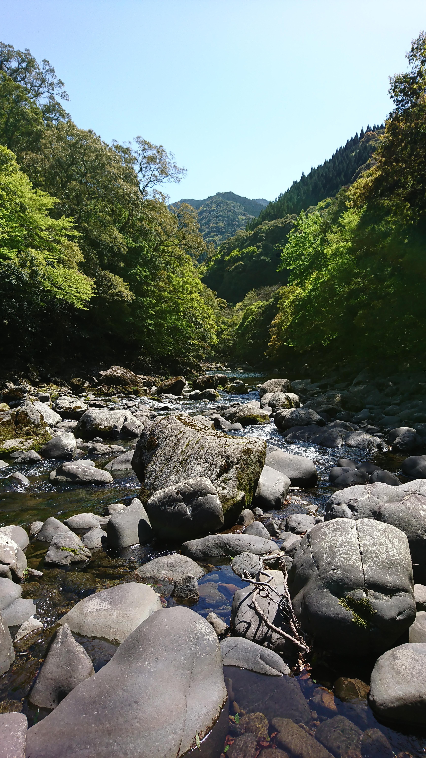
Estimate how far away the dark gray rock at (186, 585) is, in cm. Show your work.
Endpoints: (171, 593), (199, 593)
Actual span ≈ 29.1 cm
Apparent span = 199 - 171 = 28 px
Focal length ≈ 370 px
Distance from the camera = focal length * actual span / apparent span = 370 * 29.1 / 28 = 384.5 cm
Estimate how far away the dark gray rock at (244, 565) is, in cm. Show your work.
Endpoints: (230, 564), (259, 564)
Actual span ≈ 34.5 cm
Apparent span = 259 - 230 = 29 px
Distance from the camera = focal length * actual span / apparent span = 370 * 34.5 / 29 = 440.2 cm
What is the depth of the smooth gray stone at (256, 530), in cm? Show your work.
Endpoints: (242, 531), (270, 537)
Actual span ≈ 40.8 cm
Apparent span = sqrt((270 - 242)^2 + (537 - 531)^2) = 29 px
Distance from the camera = focal length * actual span / apparent span = 370 * 40.8 / 29 = 520.6 cm
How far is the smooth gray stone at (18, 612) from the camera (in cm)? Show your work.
Endpoints: (4, 622), (33, 599)
Actual span ≈ 35.0 cm
Apparent span = sqrt((33 - 4)^2 + (622 - 599)^2) = 37 px
Distance from the camera = focal length * actual span / apparent span = 370 * 35.0 / 37 = 350.0 cm
